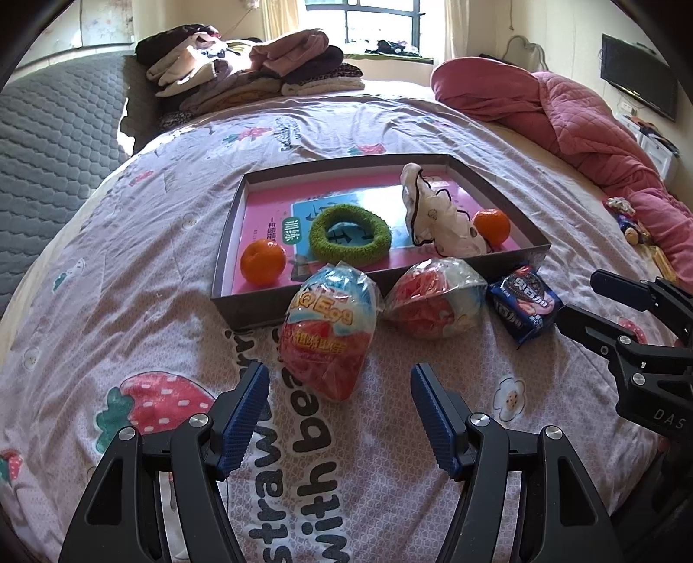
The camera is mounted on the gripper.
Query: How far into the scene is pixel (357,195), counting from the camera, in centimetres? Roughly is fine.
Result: 31 centimetres
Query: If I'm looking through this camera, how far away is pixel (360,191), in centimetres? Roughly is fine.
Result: 32 centimetres
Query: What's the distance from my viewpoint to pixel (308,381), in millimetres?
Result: 140 millimetres
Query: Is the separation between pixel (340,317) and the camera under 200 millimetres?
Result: yes
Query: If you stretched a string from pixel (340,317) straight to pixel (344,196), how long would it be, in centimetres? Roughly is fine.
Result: 22 centimetres
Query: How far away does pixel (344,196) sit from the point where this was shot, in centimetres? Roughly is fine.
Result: 31 centimetres
